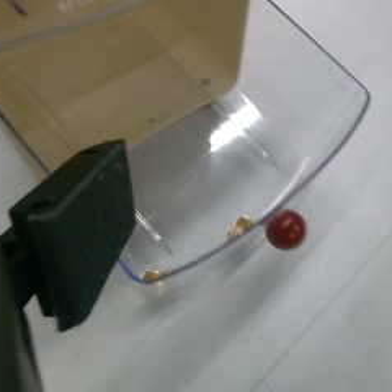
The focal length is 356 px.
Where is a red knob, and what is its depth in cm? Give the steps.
Position in the image: (286, 229)
Edge pixels: (272, 245), (301, 216)
Apparent size = sqrt((301 - 272)**2 + (245 - 216)**2) = 41 px
Actual size ~ 1.7 cm
Depth = focal length * actual size / apparent size = 356 * 1.7 / 41 = 14.8 cm
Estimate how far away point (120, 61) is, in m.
0.217
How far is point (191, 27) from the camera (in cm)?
21.8
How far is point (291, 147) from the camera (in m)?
0.222
